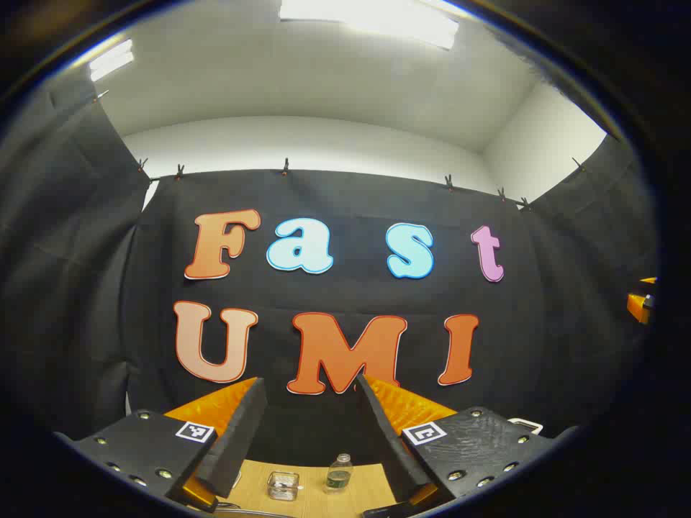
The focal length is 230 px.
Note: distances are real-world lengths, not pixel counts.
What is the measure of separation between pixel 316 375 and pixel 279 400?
0.137 m

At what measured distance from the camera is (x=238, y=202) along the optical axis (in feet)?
2.122

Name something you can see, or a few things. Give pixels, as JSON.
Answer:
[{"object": "small bottle", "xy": [339, 473]}]

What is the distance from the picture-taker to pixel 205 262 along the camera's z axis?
21.88 inches

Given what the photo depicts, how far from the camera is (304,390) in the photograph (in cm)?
53.3

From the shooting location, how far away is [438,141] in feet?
7.314

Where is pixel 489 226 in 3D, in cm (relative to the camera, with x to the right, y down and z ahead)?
(63.6, -15.7, 86.0)

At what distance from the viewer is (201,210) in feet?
2.012

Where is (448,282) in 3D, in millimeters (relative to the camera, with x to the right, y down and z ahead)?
(334, 83, 691)

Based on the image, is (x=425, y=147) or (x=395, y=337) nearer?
(x=395, y=337)

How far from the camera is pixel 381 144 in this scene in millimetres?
1976

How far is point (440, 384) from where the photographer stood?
1.999 ft

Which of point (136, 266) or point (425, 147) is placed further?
point (425, 147)

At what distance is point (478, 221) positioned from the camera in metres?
0.857

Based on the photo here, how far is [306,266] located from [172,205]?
1.778ft

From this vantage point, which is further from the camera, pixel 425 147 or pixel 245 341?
pixel 425 147

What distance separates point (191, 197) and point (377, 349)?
80.5 centimetres

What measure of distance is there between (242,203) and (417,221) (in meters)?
0.583
